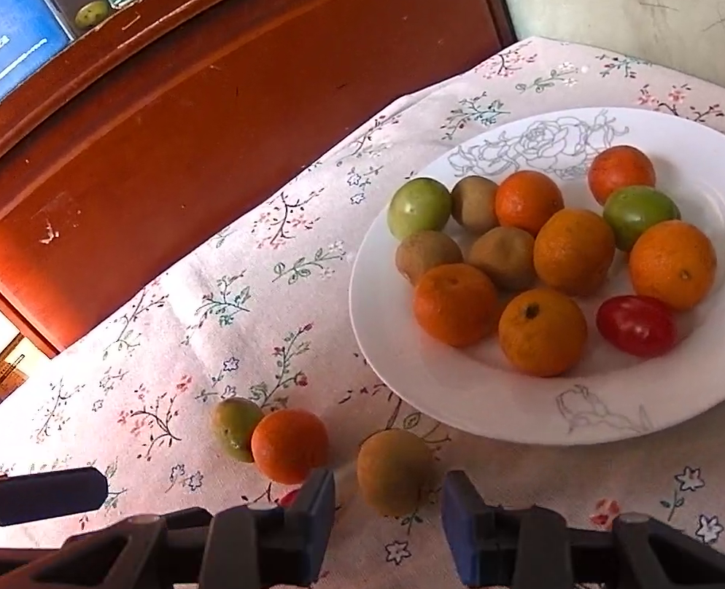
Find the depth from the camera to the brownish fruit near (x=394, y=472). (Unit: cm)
about 16.7 cm
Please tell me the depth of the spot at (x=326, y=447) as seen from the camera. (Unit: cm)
about 20.0 cm
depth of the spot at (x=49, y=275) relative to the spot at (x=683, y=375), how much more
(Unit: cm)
about 19.1 cm
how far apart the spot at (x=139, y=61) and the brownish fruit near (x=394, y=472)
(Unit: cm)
about 28.9 cm
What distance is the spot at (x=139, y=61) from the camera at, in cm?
about 30.1 cm
